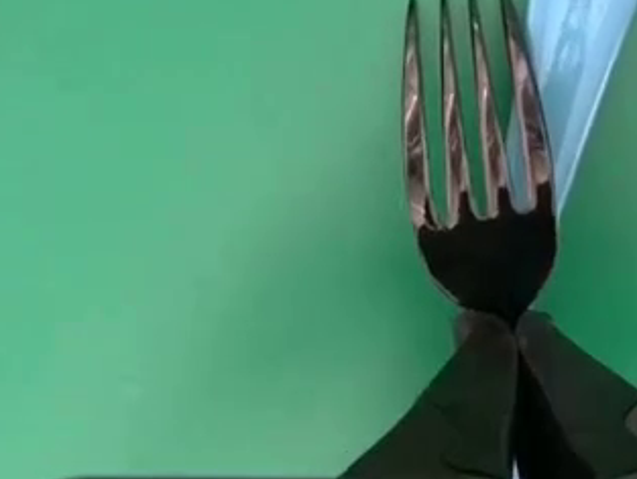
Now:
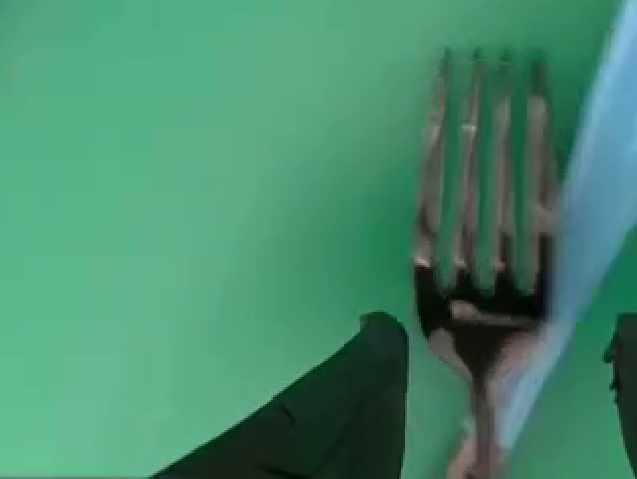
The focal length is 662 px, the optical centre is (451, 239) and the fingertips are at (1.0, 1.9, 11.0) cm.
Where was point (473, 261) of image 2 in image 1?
[470, 194]
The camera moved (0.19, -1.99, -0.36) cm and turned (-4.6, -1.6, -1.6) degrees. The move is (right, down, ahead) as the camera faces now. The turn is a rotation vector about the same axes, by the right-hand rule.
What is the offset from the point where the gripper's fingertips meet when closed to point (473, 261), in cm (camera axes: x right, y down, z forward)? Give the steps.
In image 1: (470, 194)
Lens distortion: small
Without the rotation = (470, 194) rotated by (4.6, 1.6, 1.6) degrees = (491, 141)
Parallax in y = 141 - 261 = -120 px
Pixels from centre = 141 - 239 = -98 px
Depth = (focal length · move down - pixels from centre · move ahead) / parallax = (662 · (-1.99) - (-98) · (-0.36)) / (-120) = (-1317.38 - 35.28) / (-120) = -1352.66 / (-120) = 11.3 cm
Right of the camera = (x - centre x) · depth / focal length = (473 - 451) · 11.3 / 662 = 0.4 cm
Down from the camera = (y - centre y) · depth / focal length = (261 - 239) · 11.3 / 662 = 0.4 cm
From the fingertips = (right, down, depth) - fingertips = (0.4, 0.4, 11.3) - (1.0, 1.9, 11.0) = (-0.6, -1.5, 0.3) cm
Is that point where the fingertips would close? maybe
